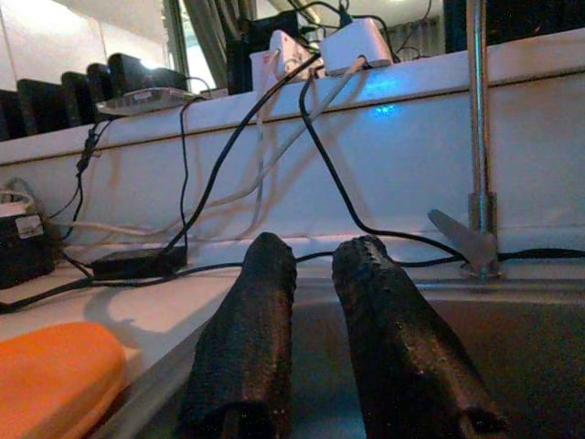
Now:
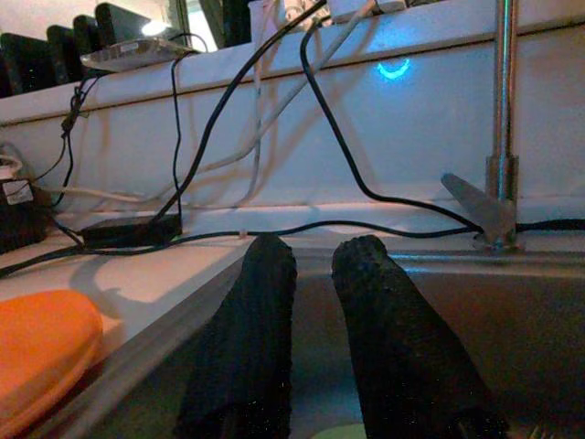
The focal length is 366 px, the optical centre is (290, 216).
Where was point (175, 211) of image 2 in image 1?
[182, 244]
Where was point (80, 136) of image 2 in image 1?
[91, 174]
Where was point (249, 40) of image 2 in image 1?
[252, 87]
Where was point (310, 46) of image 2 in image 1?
[308, 96]
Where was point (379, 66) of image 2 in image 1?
[369, 111]
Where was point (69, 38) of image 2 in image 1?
[82, 84]
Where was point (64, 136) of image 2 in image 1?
[78, 175]
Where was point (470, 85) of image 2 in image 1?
[451, 129]
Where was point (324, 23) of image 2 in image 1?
[318, 72]
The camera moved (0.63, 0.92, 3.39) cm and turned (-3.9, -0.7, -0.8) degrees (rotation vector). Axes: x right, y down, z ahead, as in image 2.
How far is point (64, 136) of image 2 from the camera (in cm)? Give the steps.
Match in image 1: (78, 175)
Lens distortion: small
Without the rotation = (78, 175) rotated by (3.9, 0.7, 0.8) degrees = (83, 147)
Parallax in x = 83 - 64 = 19 px
Pixels from centre = 83 - 290 = -207 px
Depth = (focal length * move right - pixels from centre * move ahead) / parallax = (366 * 0.63 - (-207) * 3.39) / 19 = (230.58 - (-701.73)) / 19 = 932.31 / 19 = 49.1 cm
